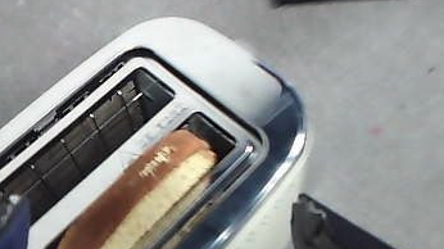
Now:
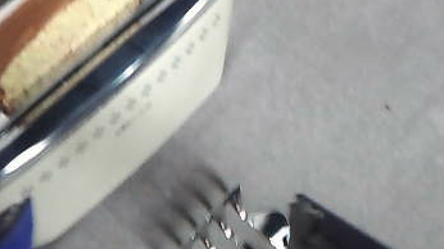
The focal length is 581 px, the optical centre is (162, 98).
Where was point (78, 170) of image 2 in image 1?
out of view
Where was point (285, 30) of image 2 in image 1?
[354, 175]
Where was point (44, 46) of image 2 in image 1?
[121, 236]
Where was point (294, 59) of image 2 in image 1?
[368, 208]
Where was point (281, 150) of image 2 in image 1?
out of view
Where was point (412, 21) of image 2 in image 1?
out of view
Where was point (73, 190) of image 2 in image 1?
out of view
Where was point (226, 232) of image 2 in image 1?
out of view
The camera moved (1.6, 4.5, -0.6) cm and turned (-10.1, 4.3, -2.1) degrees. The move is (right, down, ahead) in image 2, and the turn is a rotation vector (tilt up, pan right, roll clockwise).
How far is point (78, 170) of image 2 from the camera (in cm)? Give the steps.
Same point in image 1: out of view, so can't triangulate
Depth ≈ 37.5 cm
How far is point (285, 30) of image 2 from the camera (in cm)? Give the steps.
Same point in image 1: (354, 175)
Lens distortion: small
Without the rotation = (354, 175) rotated by (10.1, -4.3, 2.1) degrees = (304, 78)
Parallax in y = 78 − 30 = 48 px
Pixels from centre = 78 − 98 = -20 px
Depth = (focal length × move down − pixels from centre × move ahead) / parallax = (581 × 4.5 − (-20) × (-0.6)) / 48 = (2614.5 − 12) / 48 = 2602.5 / 48 = 54.2 cm
